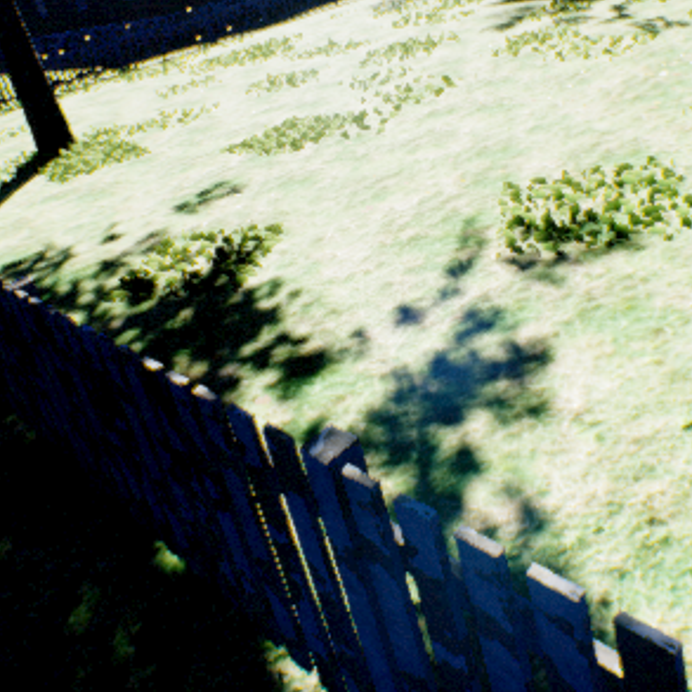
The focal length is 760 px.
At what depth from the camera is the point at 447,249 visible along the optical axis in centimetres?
616

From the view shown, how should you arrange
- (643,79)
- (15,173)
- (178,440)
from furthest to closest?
(15,173) → (643,79) → (178,440)

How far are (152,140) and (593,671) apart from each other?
41.4 ft

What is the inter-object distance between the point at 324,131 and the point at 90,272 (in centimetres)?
433

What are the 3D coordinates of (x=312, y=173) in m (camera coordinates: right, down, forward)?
(-0.40, -2.11, 8.91)

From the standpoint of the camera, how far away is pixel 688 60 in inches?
368

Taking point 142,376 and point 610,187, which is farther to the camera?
point 610,187

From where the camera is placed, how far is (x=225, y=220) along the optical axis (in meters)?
8.16

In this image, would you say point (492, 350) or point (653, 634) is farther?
point (492, 350)

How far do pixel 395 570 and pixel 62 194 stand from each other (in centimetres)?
1018

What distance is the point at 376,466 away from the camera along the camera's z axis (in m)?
4.13

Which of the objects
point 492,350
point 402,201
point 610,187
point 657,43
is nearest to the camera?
point 492,350

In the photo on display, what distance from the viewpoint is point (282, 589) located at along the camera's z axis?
2.93 meters

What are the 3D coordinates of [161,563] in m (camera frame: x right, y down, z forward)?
(-0.87, 0.99, 3.95)

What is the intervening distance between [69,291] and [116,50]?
18962mm

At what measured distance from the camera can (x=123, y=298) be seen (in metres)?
6.92

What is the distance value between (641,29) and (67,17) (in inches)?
1305

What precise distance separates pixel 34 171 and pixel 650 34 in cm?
1035

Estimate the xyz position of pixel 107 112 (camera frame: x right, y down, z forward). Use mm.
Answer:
(-5505, -5432, 16953)

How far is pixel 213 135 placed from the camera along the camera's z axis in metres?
12.1

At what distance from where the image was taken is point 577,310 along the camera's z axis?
192 inches

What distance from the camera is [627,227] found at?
5621 millimetres

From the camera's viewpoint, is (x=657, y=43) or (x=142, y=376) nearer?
(x=142, y=376)
